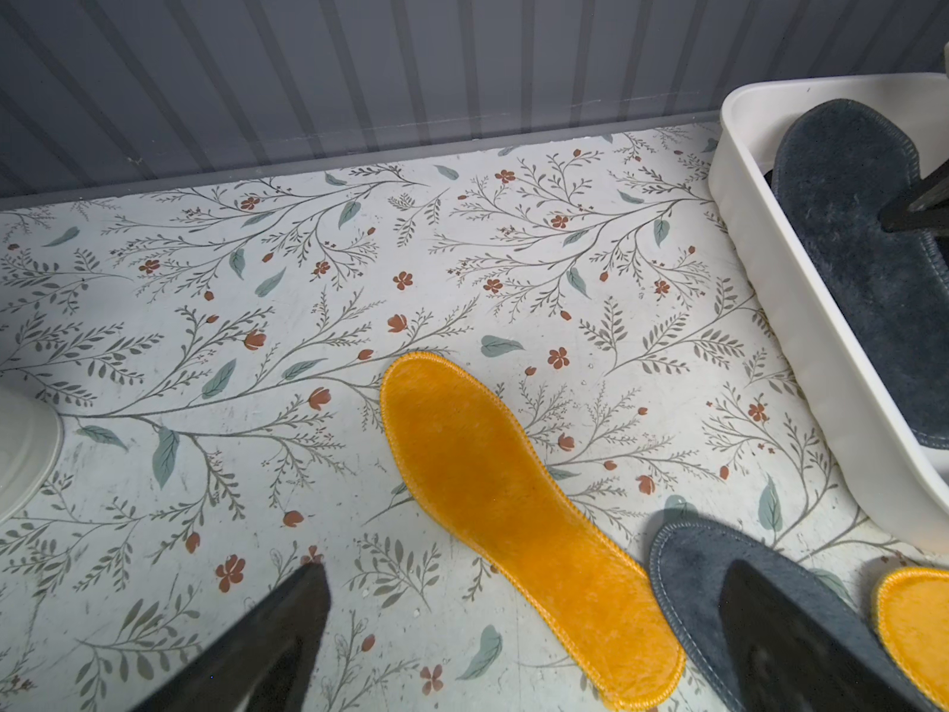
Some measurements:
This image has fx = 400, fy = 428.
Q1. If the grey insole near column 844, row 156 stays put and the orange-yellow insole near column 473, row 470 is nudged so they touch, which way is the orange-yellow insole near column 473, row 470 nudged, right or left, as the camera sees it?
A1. right

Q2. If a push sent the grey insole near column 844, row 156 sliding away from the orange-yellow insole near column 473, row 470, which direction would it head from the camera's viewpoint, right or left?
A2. right

